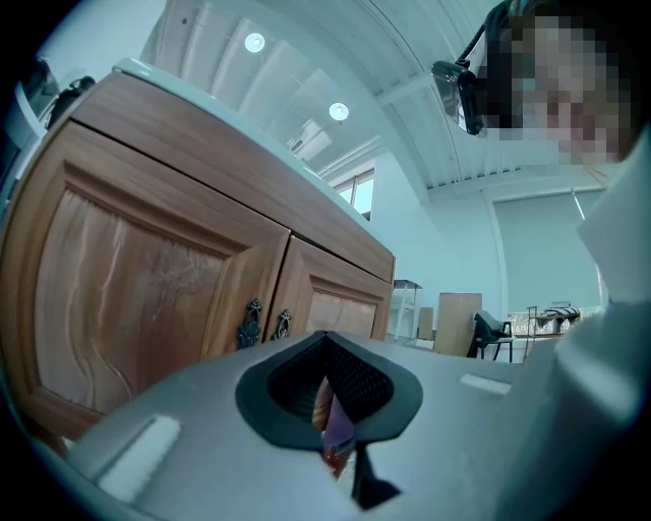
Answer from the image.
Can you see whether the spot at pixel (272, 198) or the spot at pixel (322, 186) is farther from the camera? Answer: The farther one is the spot at pixel (322, 186).
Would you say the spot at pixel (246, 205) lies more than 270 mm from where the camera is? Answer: no
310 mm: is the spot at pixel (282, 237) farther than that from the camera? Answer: no
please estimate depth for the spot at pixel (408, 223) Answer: The depth is 2845 mm.
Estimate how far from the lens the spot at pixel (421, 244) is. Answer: Around 2516 mm.
